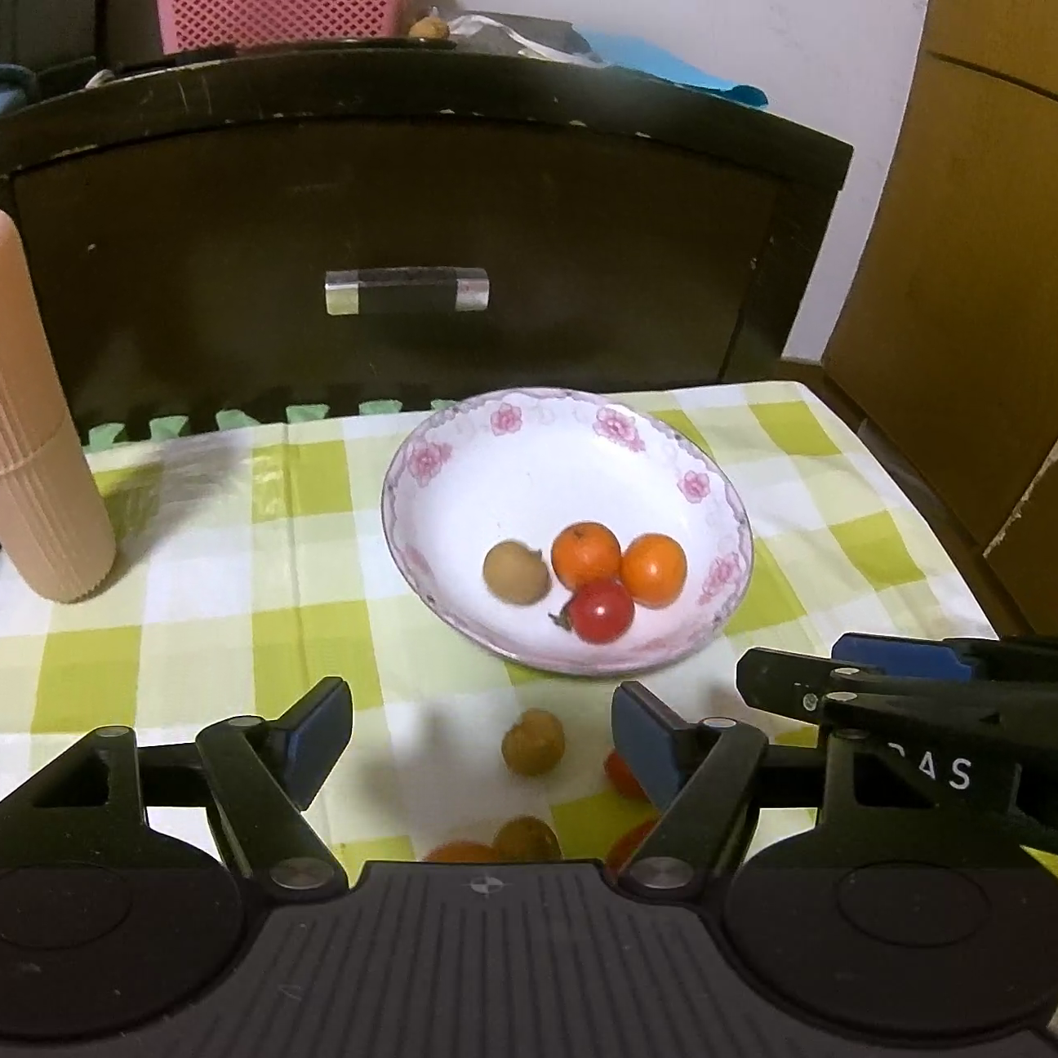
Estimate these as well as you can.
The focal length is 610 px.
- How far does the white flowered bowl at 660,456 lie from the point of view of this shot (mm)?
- I'd say 335 millimeters.
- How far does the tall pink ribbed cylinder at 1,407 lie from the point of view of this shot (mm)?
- I'd say 170 millimeters.
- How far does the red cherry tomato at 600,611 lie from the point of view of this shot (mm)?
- I'd say 258 millimeters.
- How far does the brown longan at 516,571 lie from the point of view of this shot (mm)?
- I'd say 266 millimeters.
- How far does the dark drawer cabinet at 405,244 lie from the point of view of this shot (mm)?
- I'd say 302 millimeters.
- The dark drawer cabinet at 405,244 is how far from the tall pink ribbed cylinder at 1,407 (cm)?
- Looks like 22.1 centimeters.
